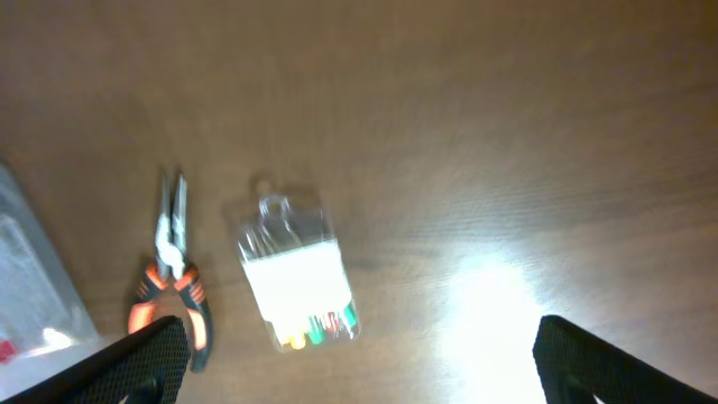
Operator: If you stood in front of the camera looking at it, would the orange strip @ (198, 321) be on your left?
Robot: no
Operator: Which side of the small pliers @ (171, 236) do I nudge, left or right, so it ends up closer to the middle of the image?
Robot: left
